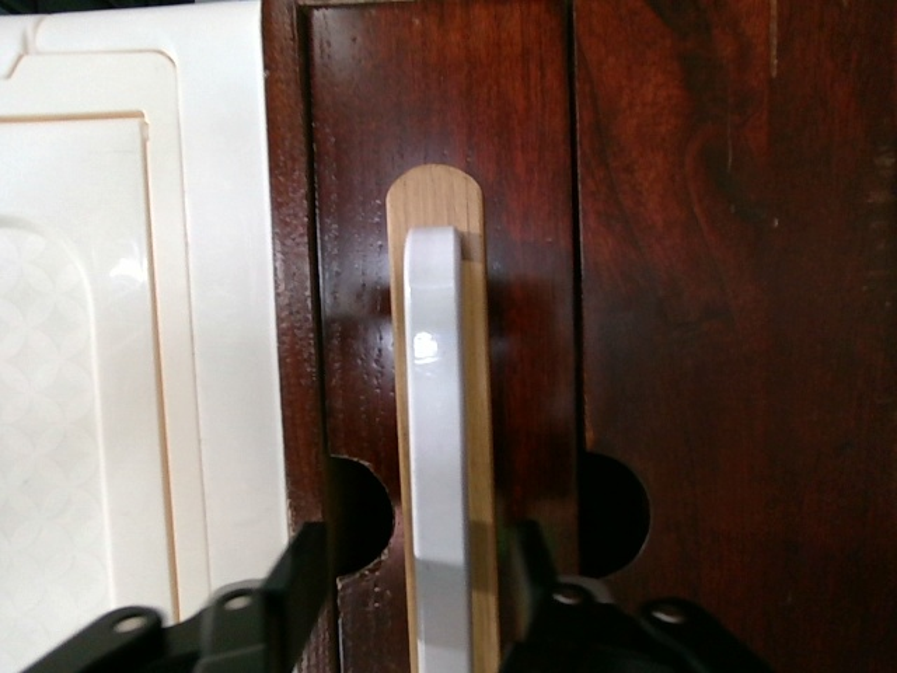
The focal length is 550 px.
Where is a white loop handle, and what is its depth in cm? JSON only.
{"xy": [432, 421], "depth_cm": 14.0}
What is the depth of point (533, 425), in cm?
16.9
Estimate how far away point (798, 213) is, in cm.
15.9
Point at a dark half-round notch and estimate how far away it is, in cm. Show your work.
Pixel: (358, 505)
Edges: (360, 460), (365, 566)
Span in pixels = √((365 − 360)² + (566 − 460)²) = 106 px
Actual span ≈ 3.6 cm
Distance = focal length × actual span / span in pixels = 550 × 3.6 / 106 = 18.7 cm
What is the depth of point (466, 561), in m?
0.144
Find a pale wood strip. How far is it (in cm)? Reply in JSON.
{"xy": [437, 196], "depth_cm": 16.3}
